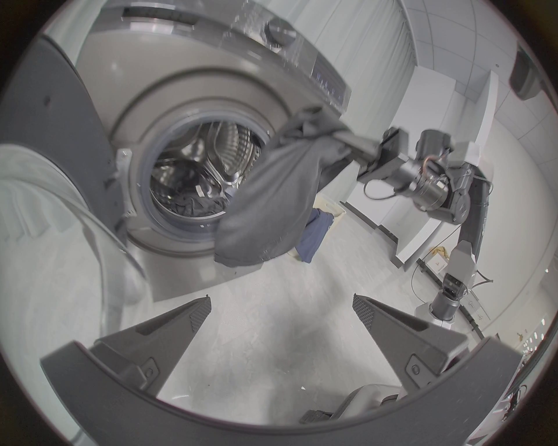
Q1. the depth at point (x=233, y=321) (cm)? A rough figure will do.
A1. 49 cm

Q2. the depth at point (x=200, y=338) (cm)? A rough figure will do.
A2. 39 cm

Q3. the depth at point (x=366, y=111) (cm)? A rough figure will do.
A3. 123 cm

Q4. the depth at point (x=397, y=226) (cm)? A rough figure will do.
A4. 212 cm

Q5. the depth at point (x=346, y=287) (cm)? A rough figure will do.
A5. 89 cm

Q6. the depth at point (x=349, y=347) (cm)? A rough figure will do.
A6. 55 cm

